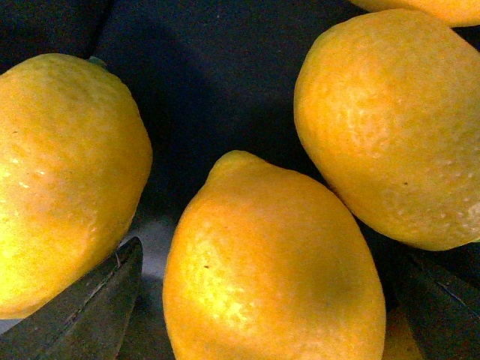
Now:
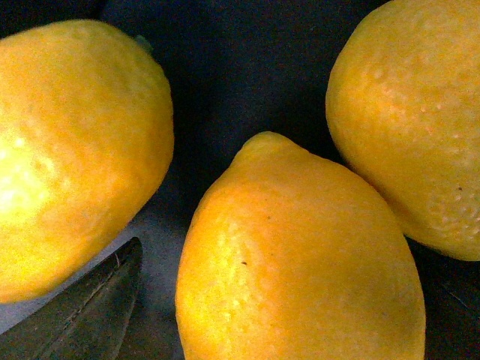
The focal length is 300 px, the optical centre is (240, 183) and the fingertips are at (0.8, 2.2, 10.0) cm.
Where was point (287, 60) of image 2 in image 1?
[261, 78]
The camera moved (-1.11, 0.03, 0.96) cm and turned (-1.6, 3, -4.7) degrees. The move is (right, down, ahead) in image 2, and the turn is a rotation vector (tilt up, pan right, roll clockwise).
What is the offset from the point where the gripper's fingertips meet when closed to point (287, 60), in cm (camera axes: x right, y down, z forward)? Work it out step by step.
Same point in image 1: (261, 78)
Lens distortion: small
Without the rotation = (261, 78) rotated by (1.6, -3, 4.7) degrees = (254, 70)
Parallax in x = 254 − 287 = -33 px
Pixels from centre = 254 − 240 = 14 px
Depth = (focal length × move right − pixels from centre × move ahead) ÷ parallax = (300 × (-1.11) − 14 × 0.96) ÷ (-33) = (-333 − 13.44) ÷ (-33) = -346.44 ÷ (-33) = 10.5 cm
Right of the camera = (x − centre x) × depth ÷ focal length = (287 − 240) × 10.5 ÷ 300 = 1.6 cm
Down from the camera = (y − centre y) × depth ÷ focal length = (60 − 183) × 10.5 ÷ 300 = -4.3 cm
Offset = (right, down, depth) − fingertips = (1.6, -4.3, 10.5) − (0.8, 2.2, 10.0) = (0.8, -6.5, 0.5) cm
Between the fingers? no
